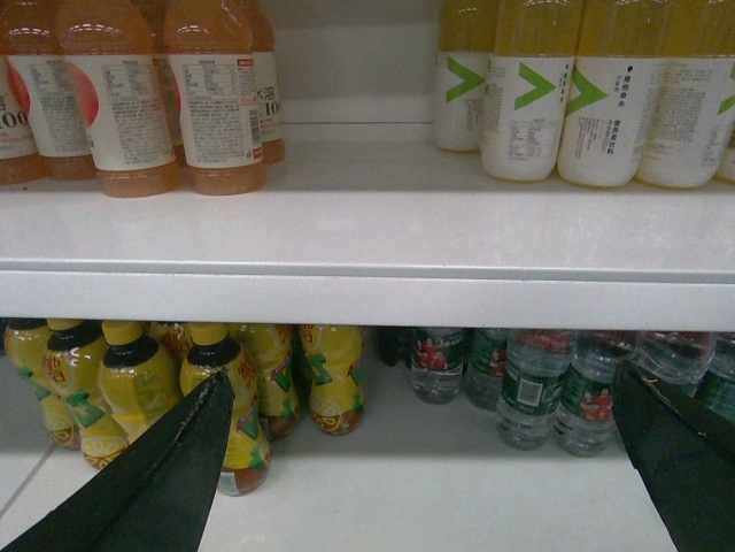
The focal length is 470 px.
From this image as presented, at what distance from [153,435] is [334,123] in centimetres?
52.4

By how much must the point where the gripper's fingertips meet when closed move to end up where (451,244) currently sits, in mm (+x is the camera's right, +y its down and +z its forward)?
(39, -50, 192)

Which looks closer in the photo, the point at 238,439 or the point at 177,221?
the point at 177,221

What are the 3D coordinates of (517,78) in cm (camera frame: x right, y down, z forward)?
(11.1, -16.5, 36.2)

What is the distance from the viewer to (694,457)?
0.259ft

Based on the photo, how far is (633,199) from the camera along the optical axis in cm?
37.1

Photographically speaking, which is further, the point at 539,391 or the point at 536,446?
the point at 536,446

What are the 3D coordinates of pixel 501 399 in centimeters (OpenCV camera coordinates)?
(14.0, 12.7, 52.2)

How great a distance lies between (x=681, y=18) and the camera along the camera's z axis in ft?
1.109

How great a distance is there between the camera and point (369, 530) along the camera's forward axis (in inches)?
17.73

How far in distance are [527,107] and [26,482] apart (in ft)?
2.055

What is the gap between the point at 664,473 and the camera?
0.282 ft

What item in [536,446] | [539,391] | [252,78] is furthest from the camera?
[536,446]

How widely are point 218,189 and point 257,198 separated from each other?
1.31 inches

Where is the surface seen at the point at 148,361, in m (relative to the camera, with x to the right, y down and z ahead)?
(-0.202, 0.066, 0.408)

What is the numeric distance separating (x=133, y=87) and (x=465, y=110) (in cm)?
30.7

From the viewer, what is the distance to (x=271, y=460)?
51.9cm

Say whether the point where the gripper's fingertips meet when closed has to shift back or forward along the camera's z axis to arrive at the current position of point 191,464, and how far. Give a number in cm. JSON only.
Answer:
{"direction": "back", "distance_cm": 2.1}

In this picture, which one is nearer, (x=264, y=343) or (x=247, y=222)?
(x=247, y=222)

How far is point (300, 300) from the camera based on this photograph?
0.271 meters

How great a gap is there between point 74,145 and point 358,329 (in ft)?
1.023

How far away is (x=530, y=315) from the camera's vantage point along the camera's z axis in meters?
0.270

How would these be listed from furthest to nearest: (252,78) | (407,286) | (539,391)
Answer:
(539,391) → (252,78) → (407,286)

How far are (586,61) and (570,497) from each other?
417mm

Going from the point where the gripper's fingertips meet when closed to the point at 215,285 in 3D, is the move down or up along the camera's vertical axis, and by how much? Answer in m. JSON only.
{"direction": "up", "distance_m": 0.024}

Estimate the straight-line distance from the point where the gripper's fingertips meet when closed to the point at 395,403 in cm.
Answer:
51.2

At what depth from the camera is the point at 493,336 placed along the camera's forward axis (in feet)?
1.721
